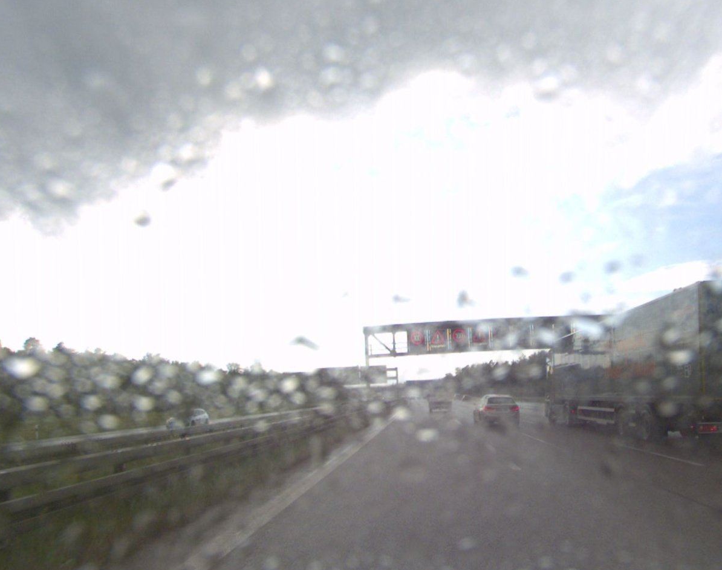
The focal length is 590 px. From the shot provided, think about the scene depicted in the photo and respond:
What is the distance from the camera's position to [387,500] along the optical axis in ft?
26.3

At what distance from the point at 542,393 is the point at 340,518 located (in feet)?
63.9

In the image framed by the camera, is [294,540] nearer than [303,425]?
Yes

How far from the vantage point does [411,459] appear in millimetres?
13181

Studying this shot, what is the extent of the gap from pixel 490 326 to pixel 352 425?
30751 mm

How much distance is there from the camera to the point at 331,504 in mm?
8017

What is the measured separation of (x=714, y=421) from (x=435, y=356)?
136ft

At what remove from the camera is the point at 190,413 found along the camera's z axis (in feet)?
141

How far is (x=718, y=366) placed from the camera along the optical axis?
38.4ft

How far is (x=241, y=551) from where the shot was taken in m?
5.71

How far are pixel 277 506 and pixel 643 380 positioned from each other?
40.8 ft

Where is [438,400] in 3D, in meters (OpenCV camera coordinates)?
(6.72, 9.54, 48.10)

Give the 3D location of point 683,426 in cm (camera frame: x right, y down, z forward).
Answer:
(808, 339, 1351)

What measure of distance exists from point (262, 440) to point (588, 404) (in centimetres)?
1470

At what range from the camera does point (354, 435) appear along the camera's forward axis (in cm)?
2216

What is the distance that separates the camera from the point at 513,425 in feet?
79.6

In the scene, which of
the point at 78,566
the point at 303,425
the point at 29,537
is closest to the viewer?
the point at 78,566

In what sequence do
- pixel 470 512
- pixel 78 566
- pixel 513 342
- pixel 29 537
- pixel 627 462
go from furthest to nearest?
pixel 513 342 → pixel 627 462 → pixel 470 512 → pixel 29 537 → pixel 78 566

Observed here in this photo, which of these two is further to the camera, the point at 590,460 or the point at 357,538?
the point at 590,460

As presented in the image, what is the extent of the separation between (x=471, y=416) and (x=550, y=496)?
17.3 metres

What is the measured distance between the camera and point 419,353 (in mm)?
53158

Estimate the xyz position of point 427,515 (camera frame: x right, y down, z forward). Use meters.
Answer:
(0.83, 2.80, 6.84)

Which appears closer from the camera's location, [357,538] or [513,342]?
[357,538]
